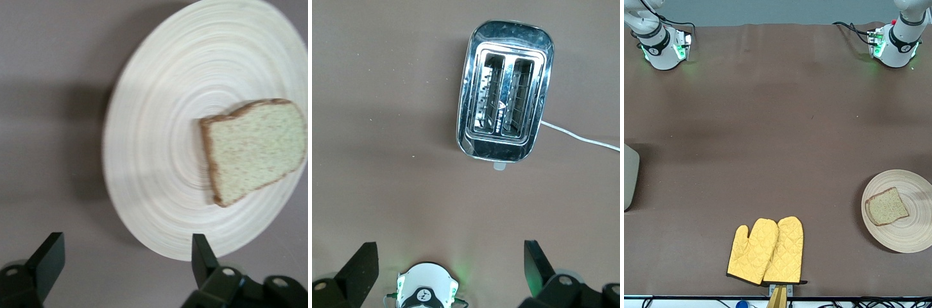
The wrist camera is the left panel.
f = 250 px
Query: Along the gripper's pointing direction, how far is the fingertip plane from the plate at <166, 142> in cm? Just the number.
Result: 12.6
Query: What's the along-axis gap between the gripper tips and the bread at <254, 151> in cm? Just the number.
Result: 16.0
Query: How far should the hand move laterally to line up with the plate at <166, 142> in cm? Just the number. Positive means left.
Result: -3.7
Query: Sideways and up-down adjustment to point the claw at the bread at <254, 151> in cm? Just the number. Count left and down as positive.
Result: (-15.4, -5.6)
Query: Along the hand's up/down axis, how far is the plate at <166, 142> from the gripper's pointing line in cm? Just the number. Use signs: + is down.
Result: -6.8
